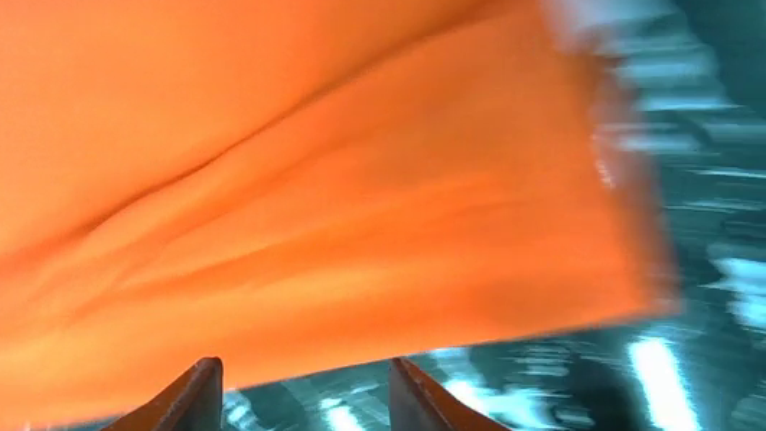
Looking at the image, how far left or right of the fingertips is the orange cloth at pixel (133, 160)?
6.7 cm left, more or less.

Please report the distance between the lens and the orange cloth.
The camera is 22.1 cm from the orange cloth.

